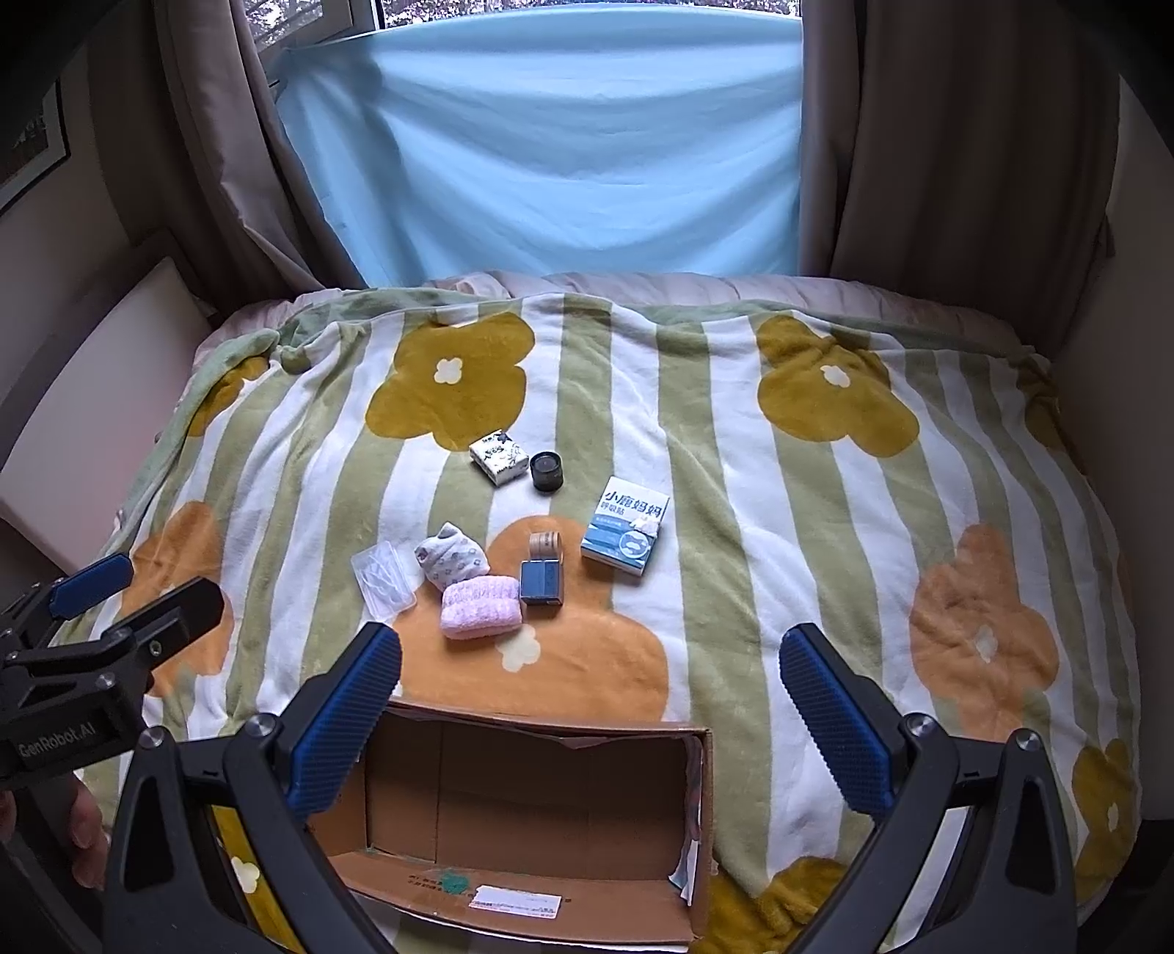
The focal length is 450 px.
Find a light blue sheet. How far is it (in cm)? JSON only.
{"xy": [585, 137], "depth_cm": 68.2}
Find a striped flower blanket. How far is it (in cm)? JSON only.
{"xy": [886, 485], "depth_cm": 45.7}
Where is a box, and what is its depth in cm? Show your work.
Pixel: (629, 511)
Opposite edges: (594, 513), (656, 536)
Apparent span = √((656 − 594)² + (536 − 513)²) = 66 px
Physical span ≈ 6.6 cm
Depth = focal length × physical span / apparent span = 450 × 6.6 / 66 = 45.0 cm
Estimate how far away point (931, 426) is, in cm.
49.0
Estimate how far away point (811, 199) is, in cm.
63.7
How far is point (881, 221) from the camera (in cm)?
58.5
